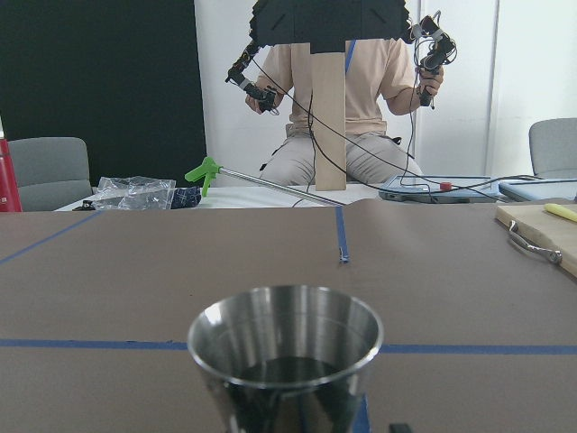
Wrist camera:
**Measure the straight-line distance from the point at (439, 356) to the point at (468, 110). Answer in cm.**
~246 centimetres.

**Who's closer to the camera, the point at (468, 110) or the point at (364, 124)?**
The point at (364, 124).

**What is the distance between the point at (313, 135) and the point at (285, 164), measured point to point in cm?**
~24 centimetres.

**How far is the point at (439, 356) from where the picture was taken in cm?**
~28 centimetres.

**Which is closer: the point at (285, 164), the point at (313, 135)?**
The point at (313, 135).

**is the camera less than 10 centimetres away from the point at (519, 417)
Yes or no?**
No.

**Determine the distance from the point at (334, 50) to the point at (519, 417). Answer in cm.**
~111 centimetres.

